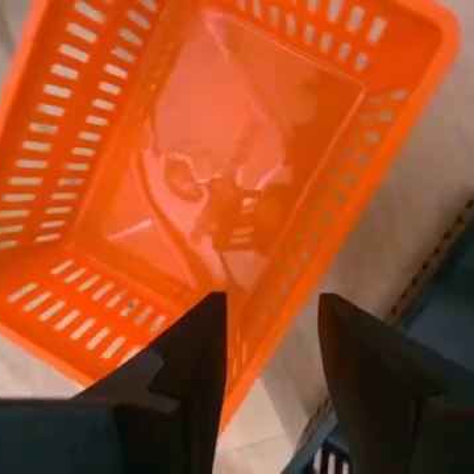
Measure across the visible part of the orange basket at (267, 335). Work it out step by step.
Actual size ~ 11.8 cm
Opposite edges: (17, 49), (342, 244)
Apparent size = sqrt((342 - 17)**2 + (244 - 49)**2) = 379 px
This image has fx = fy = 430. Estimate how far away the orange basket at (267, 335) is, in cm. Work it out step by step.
Distance = focal length * actual size / apparent size = 430 * 11.8 / 379 = 13.4 cm
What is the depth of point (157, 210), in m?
0.193
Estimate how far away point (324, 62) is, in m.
0.167
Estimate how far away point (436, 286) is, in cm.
13.2
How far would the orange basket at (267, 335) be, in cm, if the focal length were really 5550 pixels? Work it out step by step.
Distance = focal length * actual size / apparent size = 5550 * 11.8 / 379 = 172.8 cm
